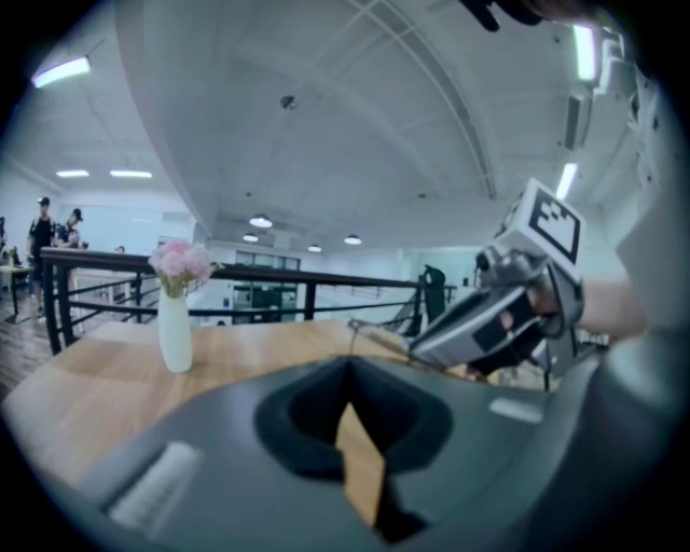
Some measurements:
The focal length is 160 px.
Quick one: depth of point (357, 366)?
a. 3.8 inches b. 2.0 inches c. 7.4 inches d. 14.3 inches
a
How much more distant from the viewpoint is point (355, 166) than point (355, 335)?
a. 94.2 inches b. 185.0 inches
a
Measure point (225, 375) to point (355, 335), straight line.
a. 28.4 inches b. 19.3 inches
b
